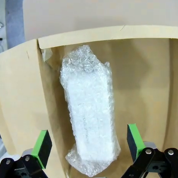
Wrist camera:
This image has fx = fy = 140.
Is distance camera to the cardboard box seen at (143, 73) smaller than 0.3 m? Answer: Yes.
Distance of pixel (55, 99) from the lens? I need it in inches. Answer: About 7.3 in.
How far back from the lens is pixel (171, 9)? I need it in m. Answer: About 0.182 m.
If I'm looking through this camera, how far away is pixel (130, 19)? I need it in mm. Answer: About 202 mm.
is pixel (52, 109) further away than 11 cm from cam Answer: Yes.
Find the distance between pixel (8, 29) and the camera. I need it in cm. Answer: About 115.1 cm.
